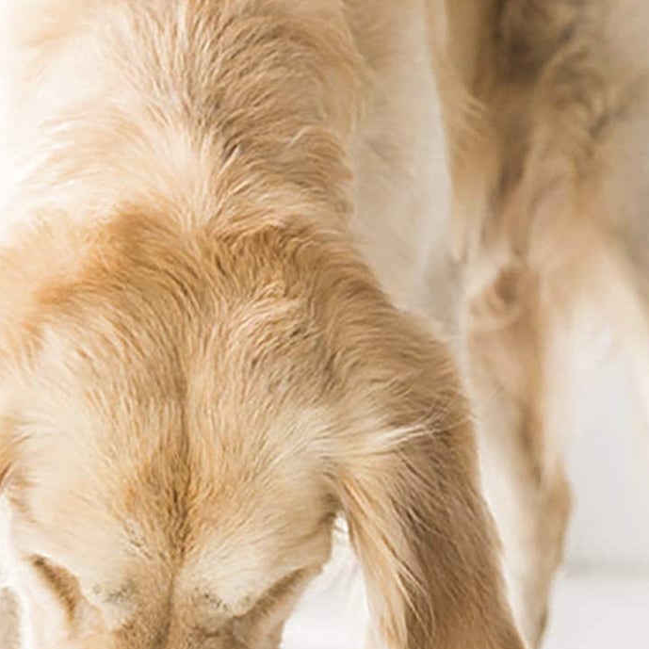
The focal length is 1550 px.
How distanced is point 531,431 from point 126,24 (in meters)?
1.25

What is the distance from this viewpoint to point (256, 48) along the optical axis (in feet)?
4.77

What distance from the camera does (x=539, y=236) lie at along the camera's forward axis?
2.31 metres

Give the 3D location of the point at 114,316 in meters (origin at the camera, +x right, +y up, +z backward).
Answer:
(-0.16, 0.01, -1.21)

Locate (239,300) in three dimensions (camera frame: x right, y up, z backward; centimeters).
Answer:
(-7, 2, -123)

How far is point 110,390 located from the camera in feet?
3.90

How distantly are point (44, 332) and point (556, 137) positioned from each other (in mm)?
1181

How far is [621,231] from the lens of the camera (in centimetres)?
223

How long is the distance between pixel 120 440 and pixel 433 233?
0.70m

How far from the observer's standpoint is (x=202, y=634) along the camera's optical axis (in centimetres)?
123

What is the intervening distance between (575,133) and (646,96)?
0.11m

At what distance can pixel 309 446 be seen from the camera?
4.03 feet

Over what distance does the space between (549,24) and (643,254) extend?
0.35 m

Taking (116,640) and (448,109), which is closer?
(116,640)

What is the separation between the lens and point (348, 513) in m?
1.28

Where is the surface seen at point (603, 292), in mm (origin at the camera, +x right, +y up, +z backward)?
(413, 46, -2334)

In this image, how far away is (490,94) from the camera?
228cm

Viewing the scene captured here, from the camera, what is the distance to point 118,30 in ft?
4.68

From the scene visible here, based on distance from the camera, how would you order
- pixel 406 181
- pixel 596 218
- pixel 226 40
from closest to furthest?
pixel 226 40, pixel 406 181, pixel 596 218

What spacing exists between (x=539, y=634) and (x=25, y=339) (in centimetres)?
132

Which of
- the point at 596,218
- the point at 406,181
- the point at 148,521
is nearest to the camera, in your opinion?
the point at 148,521

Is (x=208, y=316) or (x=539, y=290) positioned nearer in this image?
(x=208, y=316)

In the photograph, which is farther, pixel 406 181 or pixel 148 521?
pixel 406 181
